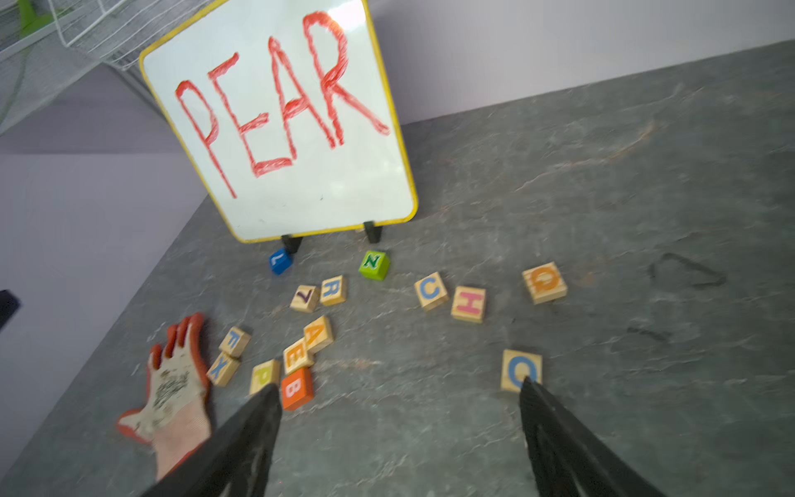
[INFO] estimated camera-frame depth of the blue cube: 431 mm
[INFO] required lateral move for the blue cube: left
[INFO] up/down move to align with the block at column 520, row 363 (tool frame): down 105 mm
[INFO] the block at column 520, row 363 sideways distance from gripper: right 102 mm
